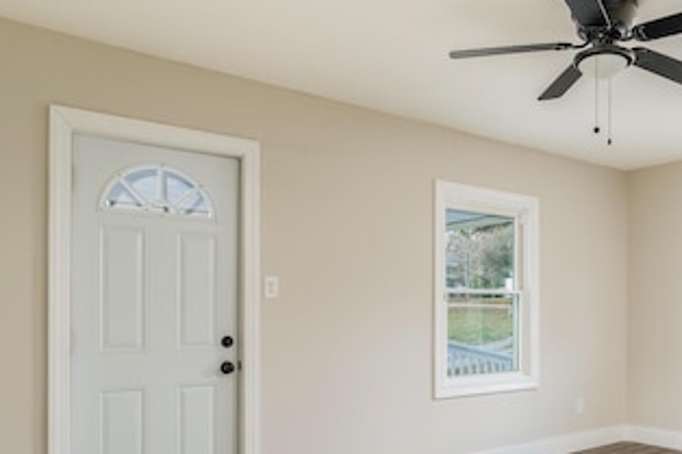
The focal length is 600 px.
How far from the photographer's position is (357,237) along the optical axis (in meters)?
4.33

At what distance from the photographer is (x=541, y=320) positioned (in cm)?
510

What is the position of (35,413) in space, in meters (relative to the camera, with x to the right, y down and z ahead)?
(-1.49, 0.98, 3.36)

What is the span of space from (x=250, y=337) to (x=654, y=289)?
12.7 ft

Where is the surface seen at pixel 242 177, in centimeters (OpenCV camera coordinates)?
(-56, -28, 408)

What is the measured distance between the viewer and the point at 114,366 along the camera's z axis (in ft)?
11.9

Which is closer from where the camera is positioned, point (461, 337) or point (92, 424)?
point (92, 424)

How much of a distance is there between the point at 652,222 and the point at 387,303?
9.80 feet

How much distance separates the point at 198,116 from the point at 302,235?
91cm

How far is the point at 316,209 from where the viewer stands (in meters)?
4.22

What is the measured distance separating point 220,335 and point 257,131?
1295 mm

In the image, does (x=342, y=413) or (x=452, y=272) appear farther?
(x=452, y=272)

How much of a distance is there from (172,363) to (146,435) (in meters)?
0.43

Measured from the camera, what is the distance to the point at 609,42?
2687 mm

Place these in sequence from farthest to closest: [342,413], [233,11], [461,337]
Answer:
[461,337] > [342,413] > [233,11]

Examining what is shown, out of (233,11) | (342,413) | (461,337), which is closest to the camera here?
(233,11)

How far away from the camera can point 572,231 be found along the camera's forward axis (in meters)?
5.39

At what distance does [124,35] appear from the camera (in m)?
3.66

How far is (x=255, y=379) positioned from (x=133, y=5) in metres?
2.07

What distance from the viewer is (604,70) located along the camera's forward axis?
2.87m

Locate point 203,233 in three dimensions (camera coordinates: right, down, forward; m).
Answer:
(-0.78, 0.07, 3.95)

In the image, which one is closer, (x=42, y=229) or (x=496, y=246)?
(x=42, y=229)

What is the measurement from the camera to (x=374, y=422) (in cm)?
418
